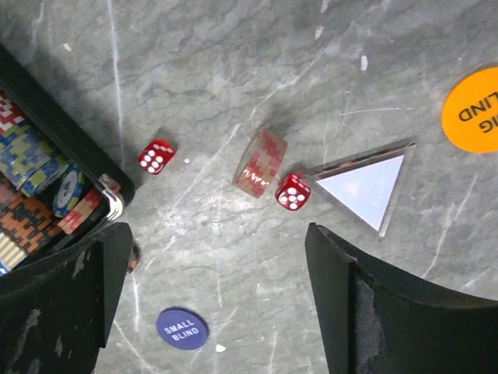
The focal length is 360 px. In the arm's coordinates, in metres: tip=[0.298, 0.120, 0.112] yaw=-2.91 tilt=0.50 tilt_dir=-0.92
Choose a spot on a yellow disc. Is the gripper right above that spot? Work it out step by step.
Yellow disc: at (495, 100)
Going straight down, the gripper lands at: (247, 174)
Offset right in the image ≈ 0.133 m
Offset up in the image ≈ 0.040 m
Image right, in the arm's axes = (cos(yaw), sin(yaw)) = (cos(-2.91), sin(-2.91)) = (-0.973, -0.230)
Image up, in the arm's axes = (-sin(yaw), cos(yaw)) = (0.230, -0.973)
Move = offset right × image right + offset up × image up = 0.133 × (-0.973, -0.230) + 0.040 × (0.230, -0.973) = (-0.120, -0.070) m
Target = tip + move = (0.298, 0.120) + (-0.120, -0.070) = (0.178, 0.050) m
Distance to move = √((-0.120)² + (-0.070)²) = 0.139 m
Lined up (within 0.02 m)? 0.139 ≥ 0.02, so no
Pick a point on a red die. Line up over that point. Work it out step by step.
Red die: at (156, 155)
Going straight down, the gripper lands at: (247, 174)
Offset right in the image ≈ -0.066 m
Offset up in the image ≈ 0.001 m
Image right, in the arm's axes = (cos(yaw), sin(yaw)) = (cos(-2.91), sin(-2.91)) = (-0.973, -0.230)
Image up, in the arm's axes = (-sin(yaw), cos(yaw)) = (0.230, -0.973)
Move = offset right × image right + offset up × image up = -0.066 × (-0.973, -0.230) + 0.001 × (0.230, -0.973) = (0.064, 0.014) m
Target = tip + move = (0.298, 0.120) + (0.064, 0.014) = (0.362, 0.134) m
Distance to move = √(0.064² + 0.014²) = 0.066 m
Lined up already (within 0.02 m)? 0.066 ≥ 0.02, so no
